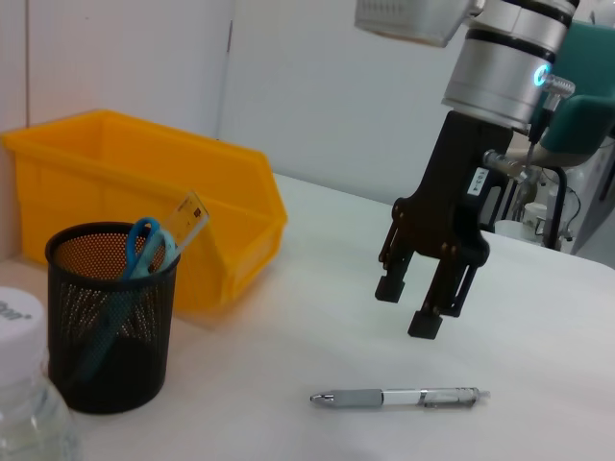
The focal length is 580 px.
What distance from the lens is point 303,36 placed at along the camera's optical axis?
824 mm

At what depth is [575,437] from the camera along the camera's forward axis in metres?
0.451

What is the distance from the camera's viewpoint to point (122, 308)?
0.359m

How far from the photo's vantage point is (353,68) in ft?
2.687

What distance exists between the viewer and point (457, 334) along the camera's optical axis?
0.557 m

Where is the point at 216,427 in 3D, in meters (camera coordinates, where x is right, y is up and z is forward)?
(-0.056, -0.131, 0.395)

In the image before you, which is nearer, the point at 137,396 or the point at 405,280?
the point at 137,396

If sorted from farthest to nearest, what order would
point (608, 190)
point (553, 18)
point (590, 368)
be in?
point (608, 190), point (590, 368), point (553, 18)

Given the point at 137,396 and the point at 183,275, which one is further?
the point at 183,275

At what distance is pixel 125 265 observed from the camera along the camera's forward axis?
42.3 centimetres

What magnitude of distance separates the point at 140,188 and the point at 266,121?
44.9 centimetres

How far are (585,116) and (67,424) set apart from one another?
133.3cm

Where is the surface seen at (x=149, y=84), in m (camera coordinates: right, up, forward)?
(-0.177, 0.175, 0.689)

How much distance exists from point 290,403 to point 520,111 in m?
0.253

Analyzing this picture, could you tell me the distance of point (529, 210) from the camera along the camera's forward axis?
2.119 m

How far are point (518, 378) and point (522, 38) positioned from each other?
0.298 metres

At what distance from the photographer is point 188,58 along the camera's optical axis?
0.760 m

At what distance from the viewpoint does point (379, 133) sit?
84.3 cm

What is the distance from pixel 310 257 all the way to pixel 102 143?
0.823 ft

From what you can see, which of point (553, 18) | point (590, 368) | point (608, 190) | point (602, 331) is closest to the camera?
point (553, 18)

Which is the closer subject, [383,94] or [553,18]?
[553,18]

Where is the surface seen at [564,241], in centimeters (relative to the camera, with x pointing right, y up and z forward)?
(83.5, -2.8, 186.9)

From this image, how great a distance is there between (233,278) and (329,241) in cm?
24.4
